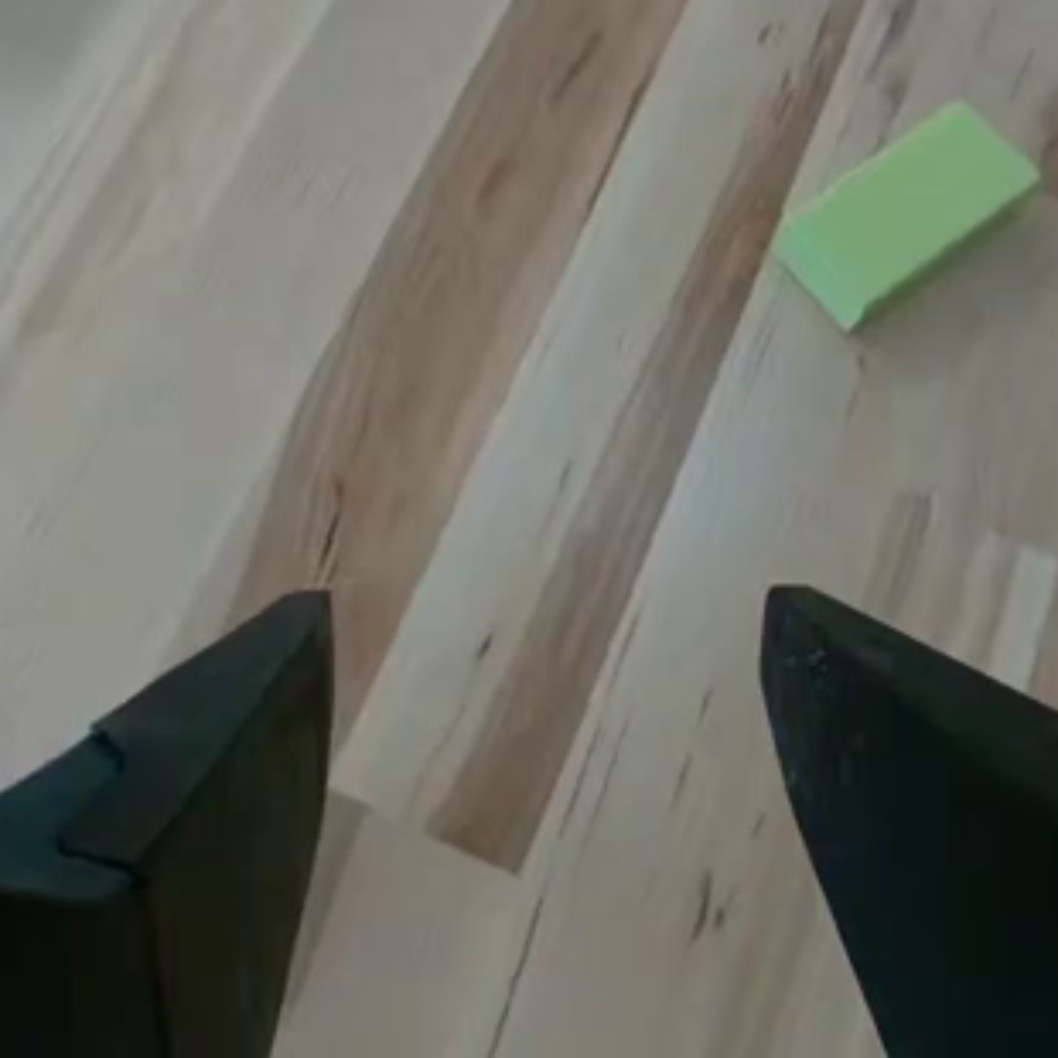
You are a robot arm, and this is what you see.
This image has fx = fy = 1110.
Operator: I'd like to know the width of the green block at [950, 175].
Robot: 30 mm
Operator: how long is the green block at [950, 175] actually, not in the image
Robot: 62 mm
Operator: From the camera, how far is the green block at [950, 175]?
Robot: 267 mm
